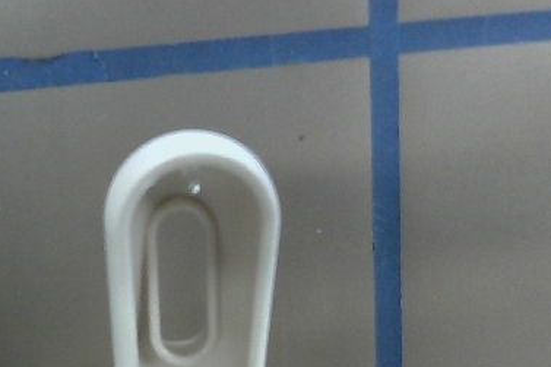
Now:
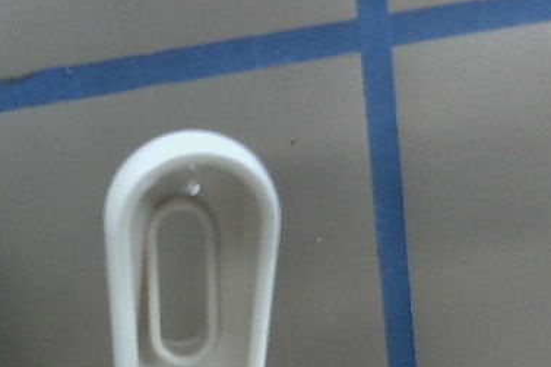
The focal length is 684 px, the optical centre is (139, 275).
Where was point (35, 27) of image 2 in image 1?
[68, 11]
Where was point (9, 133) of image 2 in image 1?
[36, 110]
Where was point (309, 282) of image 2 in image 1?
[307, 271]
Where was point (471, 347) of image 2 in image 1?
[454, 342]
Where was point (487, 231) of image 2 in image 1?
[476, 234]
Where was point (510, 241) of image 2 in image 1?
[497, 245]
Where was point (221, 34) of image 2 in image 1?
[241, 31]
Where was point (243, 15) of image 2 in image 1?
[263, 14]
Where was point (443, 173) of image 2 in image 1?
[439, 176]
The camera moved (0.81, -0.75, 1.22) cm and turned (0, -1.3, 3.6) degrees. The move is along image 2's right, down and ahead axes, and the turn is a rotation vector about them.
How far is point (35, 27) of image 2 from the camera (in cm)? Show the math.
Match in image 1: (68, 11)
Lens distortion: small
Corrected for the turn = (68, 11) rotated by (0, 1.3, -3.6) degrees = (67, 16)
Shift in x = 67 - 35 = 32 px
Pixels from centre = 67 - 139 = -72 px
Depth = (focal length * move right - pixels from centre * move ahead) / shift = (684 * 0.81 - (-72) * 1.22) / 32 = (554.04 - (-87.84)) / 32 = 641.88 / 32 = 20.1 cm
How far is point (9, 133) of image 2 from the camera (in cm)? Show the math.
Match in image 1: (36, 110)
Lens distortion: small
Corrected for the turn = (36, 110) rotated by (0, 1.3, -3.6) degrees = (42, 117)
Shift in x = 42 - 9 = 33 px
Pixels from centre = 42 - 139 = -97 px
Depth = (focal length * move right - pixels from centre * move ahead) / shift = (684 * 0.81 - (-97) * 1.22) / 33 = (554.04 - (-118.34)) / 33 = 672.38 / 33 = 20.4 cm
